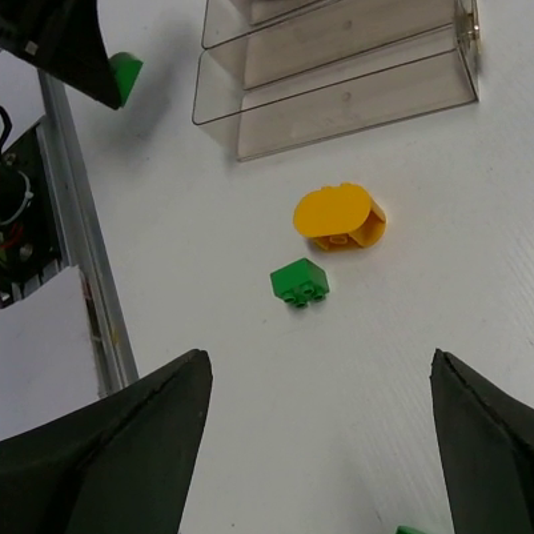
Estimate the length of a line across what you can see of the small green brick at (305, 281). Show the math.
True span ≈ 4.1 cm
Edge pixels: (276, 295), (324, 273)
Apparent span = √((324 − 276)² + (295 − 273)²) = 53 px
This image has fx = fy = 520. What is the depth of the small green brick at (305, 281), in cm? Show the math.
Depth = focal length × true span / apparent span = 520 × 4.1 / 53 = 40.2 cm
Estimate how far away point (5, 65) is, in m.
0.728
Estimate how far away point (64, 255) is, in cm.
55.6
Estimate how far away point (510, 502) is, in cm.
8.3
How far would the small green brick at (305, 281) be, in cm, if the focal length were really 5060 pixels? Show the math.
Depth = focal length × true span / apparent span = 5060 × 4.1 / 53 = 391.4 cm
